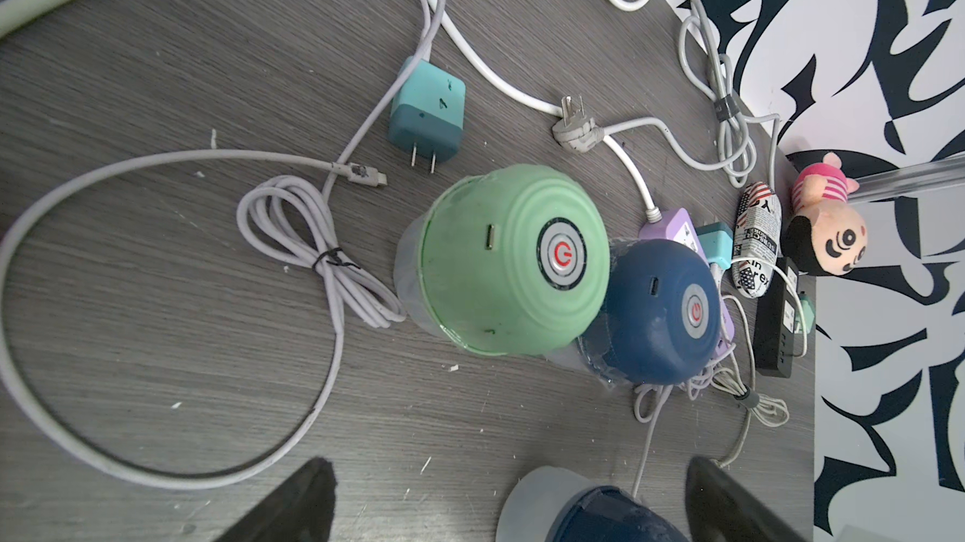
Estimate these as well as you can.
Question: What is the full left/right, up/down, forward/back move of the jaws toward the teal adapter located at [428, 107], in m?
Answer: Seen from the gripper's frame, the fingertips reach the teal adapter located at [428, 107] by moving 0.043 meters left, 0.074 meters up and 0.174 meters forward.

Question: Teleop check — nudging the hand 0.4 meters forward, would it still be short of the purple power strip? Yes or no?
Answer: No.

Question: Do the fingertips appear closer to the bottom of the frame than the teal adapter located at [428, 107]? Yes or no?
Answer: Yes.

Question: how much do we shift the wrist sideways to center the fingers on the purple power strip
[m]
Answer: The lateral offset of the purple power strip from the gripper fingertips is 0.168 meters right.

